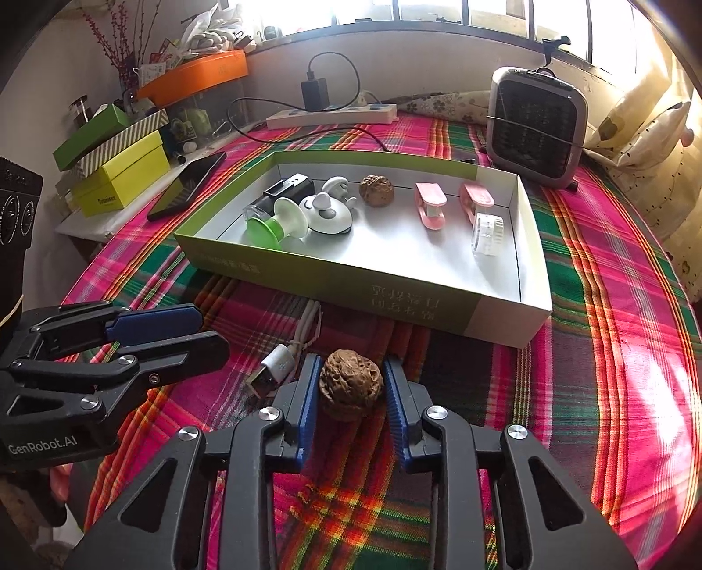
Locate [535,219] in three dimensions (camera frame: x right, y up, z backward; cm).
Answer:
(17.2, 6.9, -19.8)

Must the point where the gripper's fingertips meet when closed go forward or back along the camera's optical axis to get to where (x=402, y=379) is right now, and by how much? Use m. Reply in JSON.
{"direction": "back", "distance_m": 0.031}

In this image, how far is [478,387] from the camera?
0.382 feet

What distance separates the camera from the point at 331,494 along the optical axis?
9.2 centimetres

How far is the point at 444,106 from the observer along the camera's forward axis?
1.295 feet

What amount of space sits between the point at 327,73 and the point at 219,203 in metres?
0.49

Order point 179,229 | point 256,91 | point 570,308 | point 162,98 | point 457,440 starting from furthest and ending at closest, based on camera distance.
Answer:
point 256,91
point 162,98
point 179,229
point 570,308
point 457,440

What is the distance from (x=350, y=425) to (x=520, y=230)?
17.2 centimetres

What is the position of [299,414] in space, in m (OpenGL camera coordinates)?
(-0.016, -0.038, -0.079)

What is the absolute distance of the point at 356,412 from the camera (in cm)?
10.0

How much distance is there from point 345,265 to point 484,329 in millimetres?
76

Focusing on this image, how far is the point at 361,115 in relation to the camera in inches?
15.73

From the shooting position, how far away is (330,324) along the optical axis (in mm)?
150

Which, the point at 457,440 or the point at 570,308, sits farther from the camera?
the point at 570,308

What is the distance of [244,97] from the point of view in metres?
0.50

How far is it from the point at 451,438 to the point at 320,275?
0.326 feet

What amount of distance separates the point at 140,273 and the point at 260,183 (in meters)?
0.15

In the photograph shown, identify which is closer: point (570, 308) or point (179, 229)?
point (570, 308)

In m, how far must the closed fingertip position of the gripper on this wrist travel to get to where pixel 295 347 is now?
0.03

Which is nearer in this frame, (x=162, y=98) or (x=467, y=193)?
(x=467, y=193)

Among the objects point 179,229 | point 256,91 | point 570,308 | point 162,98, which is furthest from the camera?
point 256,91

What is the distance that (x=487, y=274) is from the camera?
0.16 m

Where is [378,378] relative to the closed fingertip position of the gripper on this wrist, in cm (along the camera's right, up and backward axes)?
(1.1, 0.3, 2.4)

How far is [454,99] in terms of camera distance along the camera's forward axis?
1.230 ft

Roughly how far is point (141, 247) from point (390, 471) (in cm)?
32.0

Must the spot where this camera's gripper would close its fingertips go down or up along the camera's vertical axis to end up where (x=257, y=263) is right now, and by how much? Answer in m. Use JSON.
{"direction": "up", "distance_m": 0.055}

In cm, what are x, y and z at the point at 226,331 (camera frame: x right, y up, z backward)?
(-7.6, -2.3, -15.4)
